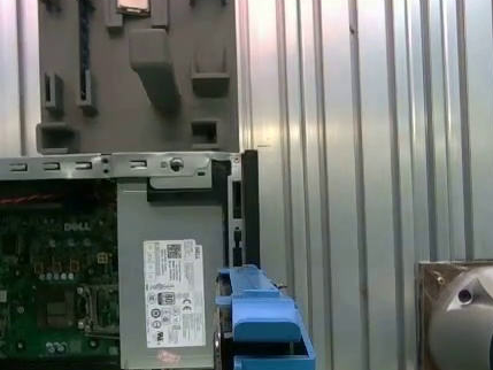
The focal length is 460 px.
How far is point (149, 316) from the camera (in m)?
0.330
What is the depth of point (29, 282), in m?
0.466
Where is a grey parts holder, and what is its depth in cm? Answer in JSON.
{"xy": [136, 36], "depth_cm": 34.4}
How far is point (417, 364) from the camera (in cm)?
49.7
